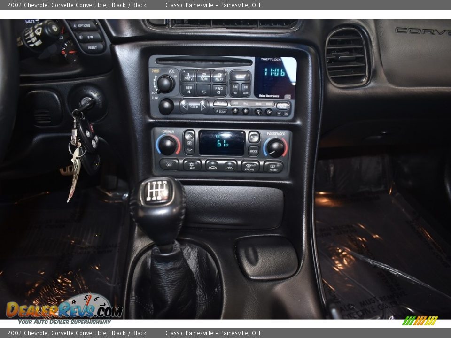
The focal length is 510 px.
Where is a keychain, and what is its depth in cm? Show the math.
Pixel: (83, 145)
Opposite edges: (68, 201), (88, 101)
Span in the image = sqrt((88 - 68)^2 + (201 - 101)^2) = 102 px
True span ≈ 14.1 cm
Distance from the camera = focal length * true span / span in the image = 510 * 14.1 / 102 = 70.5 cm
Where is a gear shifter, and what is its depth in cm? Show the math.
Pixel: (169, 258)
Opposite edges: (151, 178), (183, 318)
Span in the image = sqrt((183 - 151)^2 + (318 - 178)^2) = 144 px
True span ≈ 18.0 cm
Distance from the camera = focal length * true span / span in the image = 510 * 18.0 / 144 = 63.8 cm
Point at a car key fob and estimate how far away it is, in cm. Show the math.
Pixel: (87, 134)
Opposite edges: (81, 117), (93, 152)
Span in the image = sqrt((93 - 81)^2 + (152 - 117)^2) = 37 px
True span ≈ 5.1 cm
Distance from the camera = focal length * true span / span in the image = 510 * 5.1 / 37 = 70.3 cm
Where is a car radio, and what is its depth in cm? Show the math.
Pixel: (222, 87)
Opposite edges: (150, 86), (294, 88)
Span in the image = sqrt((294 - 150)^2 + (88 - 86)^2) = 144 px
True span ≈ 19.8 cm
Distance from the camera = focal length * true span / span in the image = 510 * 19.8 / 144 = 70.1 cm
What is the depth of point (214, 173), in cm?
75.2
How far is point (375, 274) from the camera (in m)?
0.915
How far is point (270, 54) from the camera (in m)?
0.692
